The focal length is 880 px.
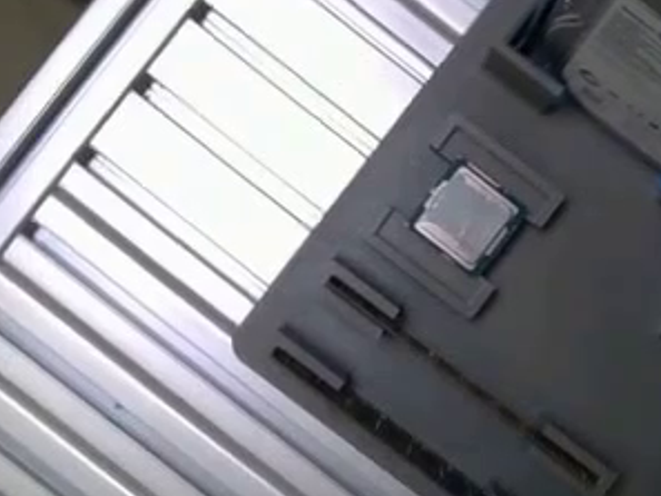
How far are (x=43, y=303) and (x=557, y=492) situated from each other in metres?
0.232

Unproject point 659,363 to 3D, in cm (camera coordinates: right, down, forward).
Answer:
(13.8, 4.9, 35.5)

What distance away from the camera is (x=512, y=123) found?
0.361m

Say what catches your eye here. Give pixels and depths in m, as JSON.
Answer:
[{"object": "gray holder", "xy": [604, 330], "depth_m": 0.358}, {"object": "ram", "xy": [457, 379], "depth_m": 0.363}]

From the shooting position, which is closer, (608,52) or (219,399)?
(608,52)

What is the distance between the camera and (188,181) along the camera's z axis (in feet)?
1.256

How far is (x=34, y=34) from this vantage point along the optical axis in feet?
3.876

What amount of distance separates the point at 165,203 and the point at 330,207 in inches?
2.79

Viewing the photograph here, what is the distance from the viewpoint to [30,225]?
1.280 feet

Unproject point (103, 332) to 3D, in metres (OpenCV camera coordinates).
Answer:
(-0.096, 0.036, 0.387)

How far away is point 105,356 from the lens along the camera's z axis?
386 millimetres

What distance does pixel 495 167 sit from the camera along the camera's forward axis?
0.356 meters

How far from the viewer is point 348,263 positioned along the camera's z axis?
1.199ft

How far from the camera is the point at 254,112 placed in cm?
38.0

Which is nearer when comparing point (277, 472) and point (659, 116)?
point (659, 116)

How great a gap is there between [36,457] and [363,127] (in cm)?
19.9

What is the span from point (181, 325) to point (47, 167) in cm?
8.7

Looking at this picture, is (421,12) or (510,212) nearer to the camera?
(510,212)
